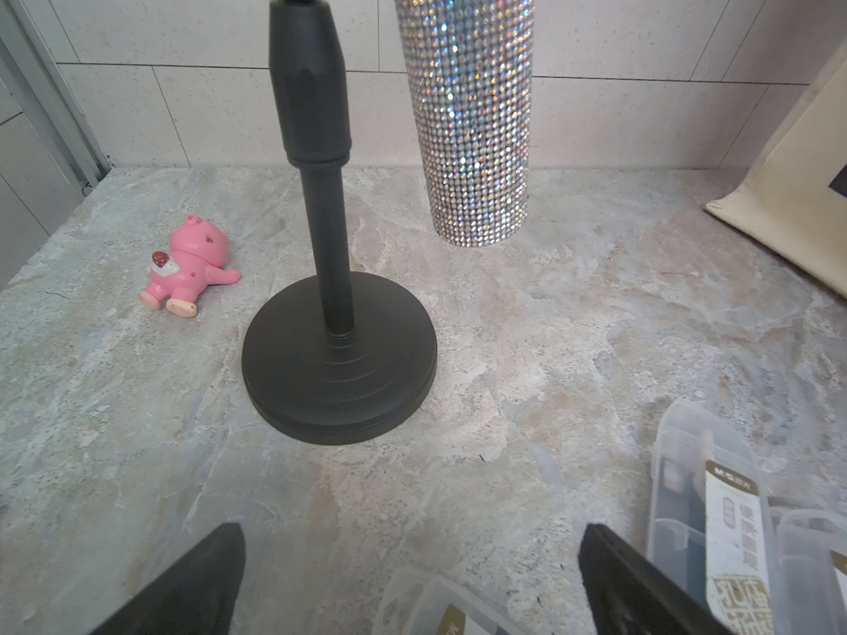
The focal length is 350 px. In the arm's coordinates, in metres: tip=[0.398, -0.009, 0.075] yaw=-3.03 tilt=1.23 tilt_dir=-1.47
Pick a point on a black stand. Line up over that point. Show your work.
Black stand: pixel (338, 366)
Spot straight below the gripper: (406, 587)
Gap right in the picture ≈ -0.039 m
Gap up in the picture ≈ 0.091 m
Picture right, in the arm's axes = (cos(yaw), sin(yaw)) = (cos(-3.03), sin(-3.03)) = (-0.994, -0.111)
Picture up, in the arm's axes = (-sin(yaw), cos(yaw)) = (0.111, -0.994)
Move = gap right × picture right + gap up × picture up = -0.039 × (-0.994, -0.111) + 0.091 × (0.111, -0.994) = (0.049, -0.086) m
New position = tip + move = (0.398, -0.009) + (0.049, -0.086) = (0.447, -0.095) m
Length of the move = √(0.049² + (-0.086)²) = 0.099 m
Already lined up (within 0.02 m)? 0.099 ≥ 0.02, so no
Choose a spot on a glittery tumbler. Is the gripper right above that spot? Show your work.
Glittery tumbler: pixel (468, 41)
Spot straight below the gripper: (406, 587)
Gap right in the picture ≈ 0.011 m
Gap up in the picture ≈ 0.092 m
Picture right, in the arm's axes = (cos(yaw), sin(yaw)) = (cos(-3.03), sin(-3.03)) = (-0.994, -0.111)
Picture up, in the arm's axes = (-sin(yaw), cos(yaw)) = (0.111, -0.994)
Move = gap right × picture right + gap up × picture up = 0.011 × (-0.994, -0.111) + 0.092 × (0.111, -0.994) = (-0.001, -0.093) m
New position = tip + move = (0.398, -0.009) + (-0.001, -0.093) = (0.397, -0.102) m
Length of the move = √((-0.001)² + (-0.093)²) = 0.093 m
Lined up (within 0.02 m)? 0.093 ≥ 0.02, so no
